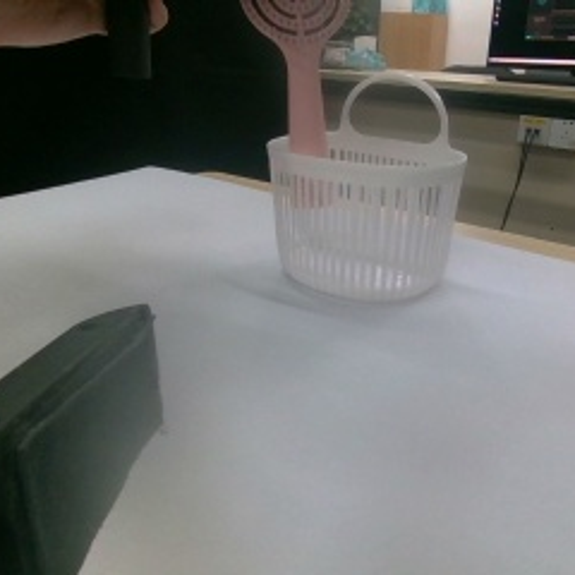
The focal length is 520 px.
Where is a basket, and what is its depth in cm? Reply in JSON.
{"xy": [362, 200], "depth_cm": 31.6}
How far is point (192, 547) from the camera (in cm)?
18.1
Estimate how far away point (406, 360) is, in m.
0.292
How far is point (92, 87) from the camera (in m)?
1.145
